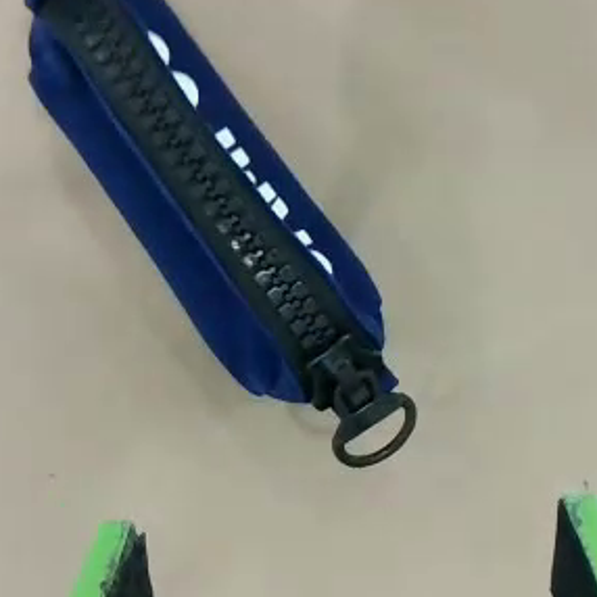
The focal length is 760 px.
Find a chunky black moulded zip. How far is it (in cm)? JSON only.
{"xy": [337, 366], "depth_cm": 28.4}
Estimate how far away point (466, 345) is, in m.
0.379
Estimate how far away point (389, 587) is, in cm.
39.0
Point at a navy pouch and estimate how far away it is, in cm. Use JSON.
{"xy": [278, 295], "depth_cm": 27.4}
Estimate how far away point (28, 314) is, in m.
0.361
